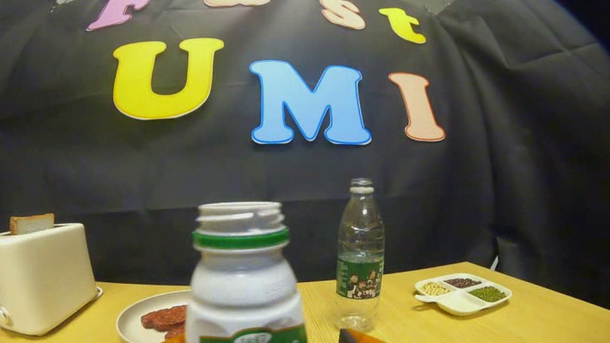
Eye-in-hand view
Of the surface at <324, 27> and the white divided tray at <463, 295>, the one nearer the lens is the white divided tray at <463, 295>.
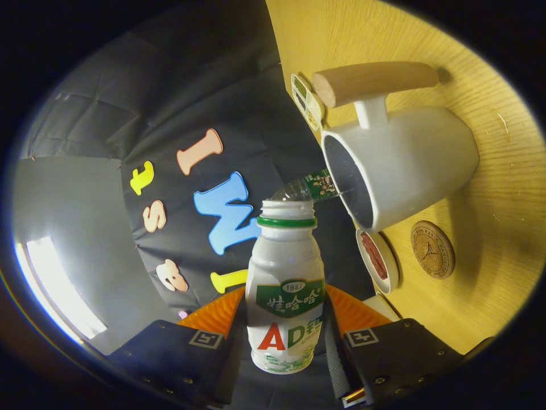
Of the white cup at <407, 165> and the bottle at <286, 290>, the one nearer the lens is the white cup.
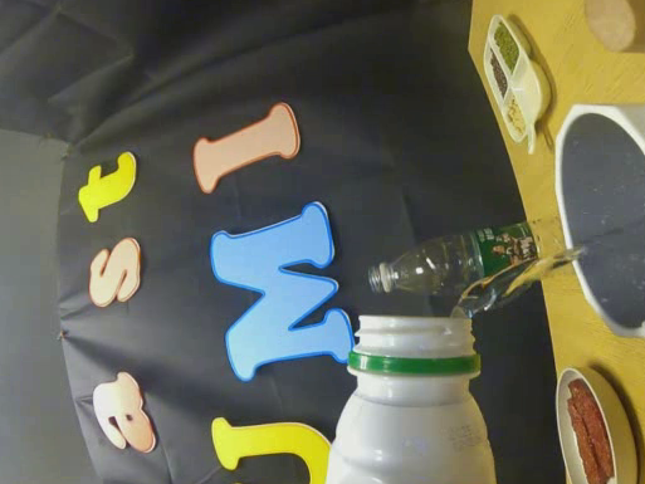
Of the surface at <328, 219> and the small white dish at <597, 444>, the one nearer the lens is the small white dish at <597, 444>.
